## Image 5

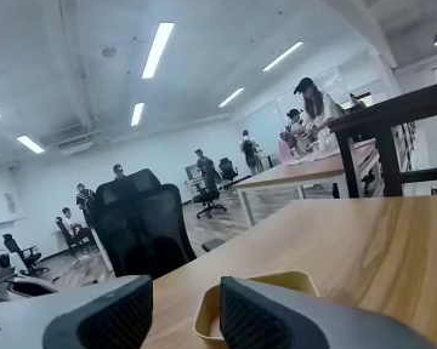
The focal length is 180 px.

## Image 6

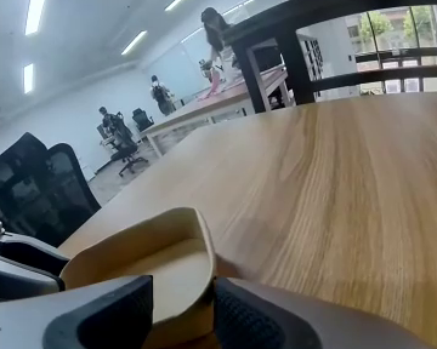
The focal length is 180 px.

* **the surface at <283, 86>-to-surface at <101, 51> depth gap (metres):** 2.59
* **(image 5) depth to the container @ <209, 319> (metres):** 0.25
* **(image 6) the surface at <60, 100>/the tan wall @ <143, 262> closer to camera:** tan wall @ <143, 262>
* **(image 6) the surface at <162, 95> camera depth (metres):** 4.94
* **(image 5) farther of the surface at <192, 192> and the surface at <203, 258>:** surface at <192, 192>
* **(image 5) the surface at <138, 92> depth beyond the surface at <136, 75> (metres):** 0.64
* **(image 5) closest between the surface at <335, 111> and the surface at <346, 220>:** surface at <346, 220>
